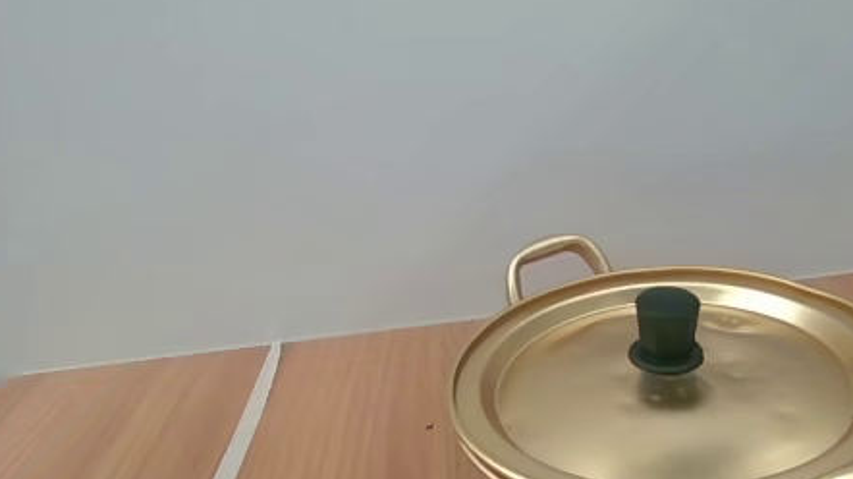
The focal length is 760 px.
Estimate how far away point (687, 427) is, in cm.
25.4
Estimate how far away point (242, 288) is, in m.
0.486
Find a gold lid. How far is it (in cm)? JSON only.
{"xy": [803, 385], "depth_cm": 27.0}
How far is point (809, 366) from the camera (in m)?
0.282
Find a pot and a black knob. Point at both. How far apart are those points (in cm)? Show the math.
Pot: at (684, 425), depth ~ 25.5 cm
Black knob: at (666, 348), depth ~ 27.4 cm
Difference in the image plane ~ 2.6 cm
Depth difference = 27.4 - 25.5 = 1.9 cm
Total distance = sqrt(difference in the image plane**2 + depth difference**2) = sqrt(2.6**2 + 1.9**2) = 3.2 cm
